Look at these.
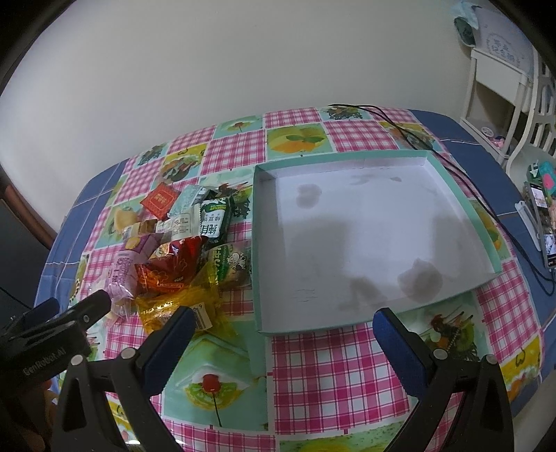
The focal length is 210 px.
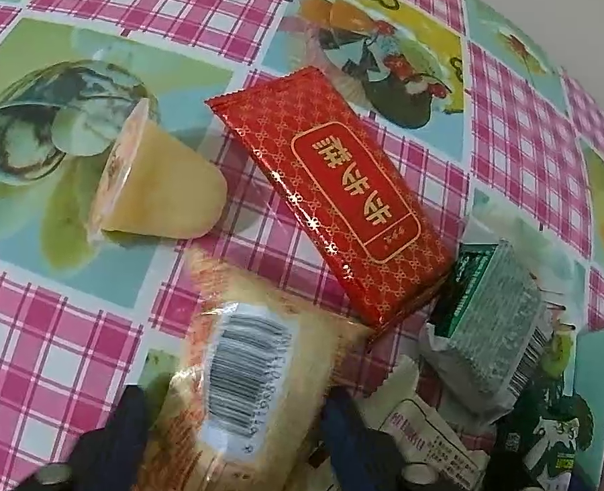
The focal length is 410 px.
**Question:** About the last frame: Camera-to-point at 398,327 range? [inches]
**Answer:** The point at 398,327 sits about 6.4 inches away.

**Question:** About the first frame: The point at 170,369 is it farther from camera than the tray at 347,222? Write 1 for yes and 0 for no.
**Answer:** 0

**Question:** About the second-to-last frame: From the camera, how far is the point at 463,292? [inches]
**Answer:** Around 6.4 inches.

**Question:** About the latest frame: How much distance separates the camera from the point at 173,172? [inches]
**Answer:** Its depth is about 4.6 inches.

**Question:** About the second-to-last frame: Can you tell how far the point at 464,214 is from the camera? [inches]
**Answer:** Depth: 8.6 inches.

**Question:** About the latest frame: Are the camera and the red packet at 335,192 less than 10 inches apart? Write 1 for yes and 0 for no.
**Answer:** 1

